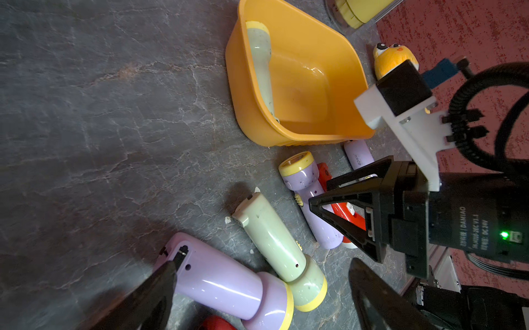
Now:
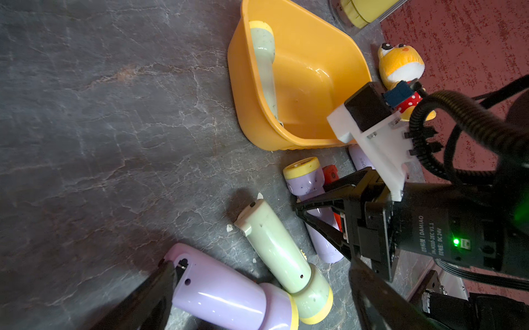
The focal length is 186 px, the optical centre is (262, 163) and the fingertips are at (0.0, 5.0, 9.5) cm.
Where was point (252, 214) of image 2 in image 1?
[249, 205]
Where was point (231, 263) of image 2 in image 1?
[229, 253]
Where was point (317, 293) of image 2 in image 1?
[311, 282]
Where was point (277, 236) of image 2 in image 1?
[274, 228]
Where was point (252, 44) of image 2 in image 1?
[248, 43]
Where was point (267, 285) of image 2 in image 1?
[264, 273]
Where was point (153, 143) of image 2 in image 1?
[154, 138]
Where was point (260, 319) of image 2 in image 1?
[257, 305]
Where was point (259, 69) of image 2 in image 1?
[256, 68]
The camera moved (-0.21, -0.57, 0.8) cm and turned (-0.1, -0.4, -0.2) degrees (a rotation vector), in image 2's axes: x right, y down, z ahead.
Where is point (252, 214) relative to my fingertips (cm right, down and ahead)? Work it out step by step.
In image 1: (249, 205)
Lens distortion: small
With the camera's turn undone = (249, 205) rotated by (0.1, 0.4, 0.2) degrees = (250, 205)
Parallax in y = 205 − 214 = -9 px, too small to triangulate
Estimated depth ≈ 17.3 cm
Right of the camera ≈ -1.0 cm
Down from the camera ≈ 4.4 cm
Offset = (right, down, depth) − fingertips = (-1.0, 4.4, 17.3) − (0.0, 5.0, 9.5) = (-1.0, -0.6, 7.8) cm
Between the fingers? no
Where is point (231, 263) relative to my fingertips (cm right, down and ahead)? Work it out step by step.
In image 1: (229, 253)
Lens distortion: small, but non-square pixels can throw off triangulation
Estimated depth ≈ 18.3 cm
Right of the camera ≈ -3.1 cm
Down from the camera ≈ 9.2 cm
Offset = (right, down, depth) − fingertips = (-3.1, 9.2, 18.3) − (0.0, 5.0, 9.5) = (-3.1, 4.2, 8.8) cm
Between the fingers? no
